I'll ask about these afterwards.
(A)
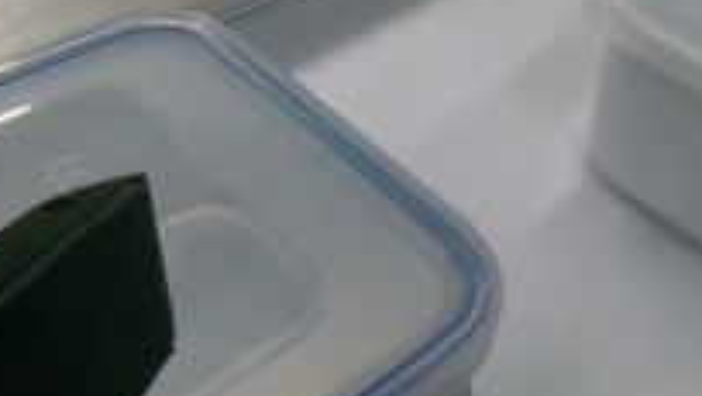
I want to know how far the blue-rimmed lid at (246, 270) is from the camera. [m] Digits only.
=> 0.137
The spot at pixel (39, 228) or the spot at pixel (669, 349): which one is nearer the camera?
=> spot at pixel (39, 228)
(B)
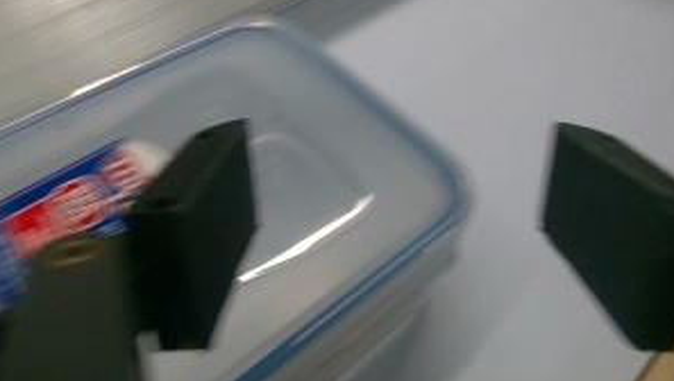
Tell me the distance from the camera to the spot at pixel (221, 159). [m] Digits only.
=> 0.090
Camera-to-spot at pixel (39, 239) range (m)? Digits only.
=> 0.140
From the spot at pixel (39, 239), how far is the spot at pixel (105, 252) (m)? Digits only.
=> 0.081
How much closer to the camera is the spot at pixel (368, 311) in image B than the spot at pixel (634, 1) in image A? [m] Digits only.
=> 0.064
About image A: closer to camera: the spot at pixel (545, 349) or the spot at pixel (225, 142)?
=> spot at pixel (225, 142)
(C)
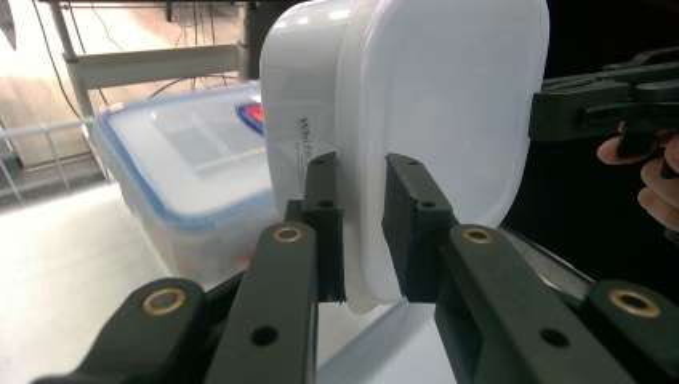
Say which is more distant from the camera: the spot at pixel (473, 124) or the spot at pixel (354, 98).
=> spot at pixel (473, 124)
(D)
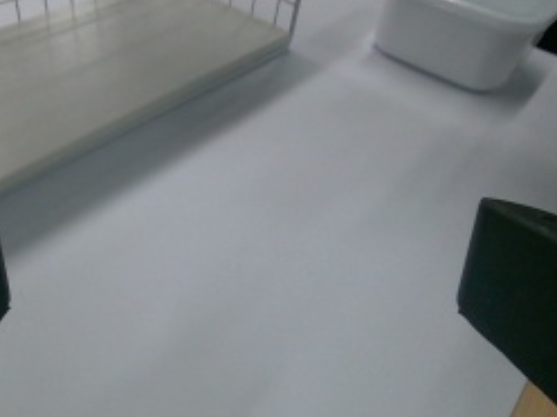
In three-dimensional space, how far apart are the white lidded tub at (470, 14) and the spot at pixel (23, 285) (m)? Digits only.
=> 0.363
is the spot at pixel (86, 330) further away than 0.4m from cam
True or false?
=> False
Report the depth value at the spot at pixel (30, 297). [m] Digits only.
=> 0.215
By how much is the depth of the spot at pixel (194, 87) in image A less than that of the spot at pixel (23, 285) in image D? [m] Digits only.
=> 0.046
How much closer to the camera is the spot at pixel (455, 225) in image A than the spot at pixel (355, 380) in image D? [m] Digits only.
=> 0.086
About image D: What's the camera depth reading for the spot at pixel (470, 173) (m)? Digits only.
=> 0.354
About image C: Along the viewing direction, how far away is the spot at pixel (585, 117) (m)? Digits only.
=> 0.169
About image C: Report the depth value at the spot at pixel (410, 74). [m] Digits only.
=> 0.127
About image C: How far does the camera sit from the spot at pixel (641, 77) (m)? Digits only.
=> 0.179
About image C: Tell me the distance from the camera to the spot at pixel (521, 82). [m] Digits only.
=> 0.173
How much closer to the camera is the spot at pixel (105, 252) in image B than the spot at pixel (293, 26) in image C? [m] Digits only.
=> 0.065
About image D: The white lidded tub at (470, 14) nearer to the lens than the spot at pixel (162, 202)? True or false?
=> False
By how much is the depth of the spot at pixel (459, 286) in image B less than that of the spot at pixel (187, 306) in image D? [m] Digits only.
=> 0.033
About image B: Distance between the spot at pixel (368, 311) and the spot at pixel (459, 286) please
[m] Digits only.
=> 0.081
